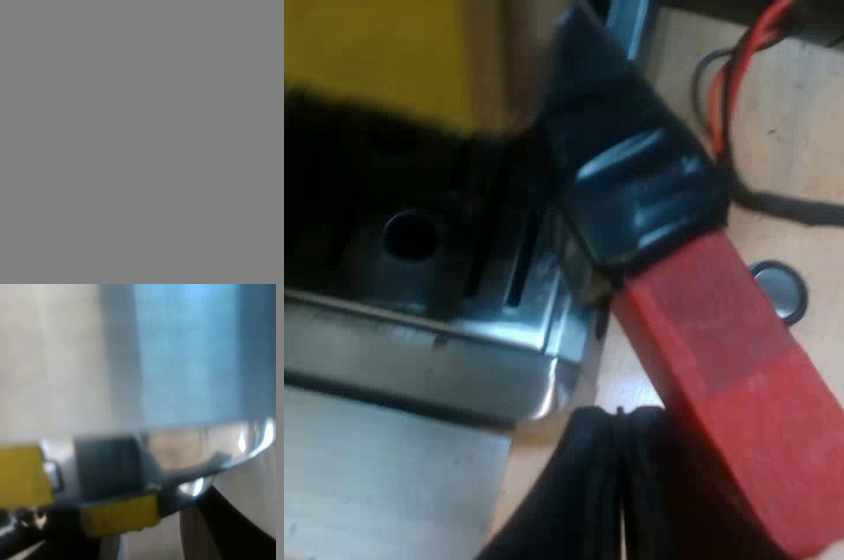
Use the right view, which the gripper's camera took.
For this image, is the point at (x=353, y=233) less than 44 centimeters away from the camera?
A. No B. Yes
B.
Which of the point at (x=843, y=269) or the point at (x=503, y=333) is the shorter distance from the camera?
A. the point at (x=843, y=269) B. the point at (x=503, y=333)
B.
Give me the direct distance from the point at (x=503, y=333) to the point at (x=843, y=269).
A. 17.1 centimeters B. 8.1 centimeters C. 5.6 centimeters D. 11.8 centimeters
A.
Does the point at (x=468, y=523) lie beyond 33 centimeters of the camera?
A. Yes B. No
B.
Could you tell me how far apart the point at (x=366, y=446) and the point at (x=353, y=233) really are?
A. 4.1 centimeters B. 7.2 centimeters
B.
